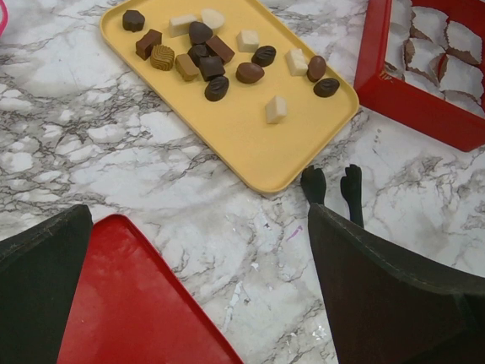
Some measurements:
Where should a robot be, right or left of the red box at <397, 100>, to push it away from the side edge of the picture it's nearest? right
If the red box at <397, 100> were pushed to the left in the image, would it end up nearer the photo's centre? yes
